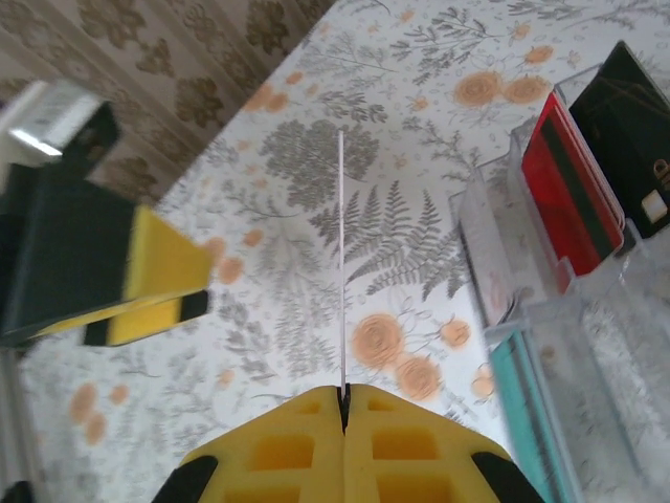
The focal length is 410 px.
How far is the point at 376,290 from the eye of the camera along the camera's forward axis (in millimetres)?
320

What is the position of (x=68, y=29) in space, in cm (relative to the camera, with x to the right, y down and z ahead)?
(-28.7, -23.5, 43.0)

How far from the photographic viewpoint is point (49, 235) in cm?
13.4

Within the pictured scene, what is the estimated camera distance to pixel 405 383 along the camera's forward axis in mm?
278

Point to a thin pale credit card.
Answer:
(342, 262)

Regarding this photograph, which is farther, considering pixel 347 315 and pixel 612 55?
pixel 347 315

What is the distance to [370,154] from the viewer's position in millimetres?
386

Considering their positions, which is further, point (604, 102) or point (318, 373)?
point (318, 373)

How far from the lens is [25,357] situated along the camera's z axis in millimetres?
506

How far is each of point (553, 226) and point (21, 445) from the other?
0.55 metres

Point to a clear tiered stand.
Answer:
[586, 335]

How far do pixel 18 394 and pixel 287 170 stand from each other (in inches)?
16.28

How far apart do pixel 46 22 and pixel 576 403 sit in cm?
57.3

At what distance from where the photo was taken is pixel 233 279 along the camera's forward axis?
15.65 inches

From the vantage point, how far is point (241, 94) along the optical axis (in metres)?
0.59

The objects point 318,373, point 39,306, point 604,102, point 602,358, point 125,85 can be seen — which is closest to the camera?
point 39,306

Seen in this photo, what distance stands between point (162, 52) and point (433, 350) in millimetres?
472

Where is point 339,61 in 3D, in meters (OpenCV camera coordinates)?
(0.002, -0.221, 0.475)

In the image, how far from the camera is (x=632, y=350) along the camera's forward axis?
228mm
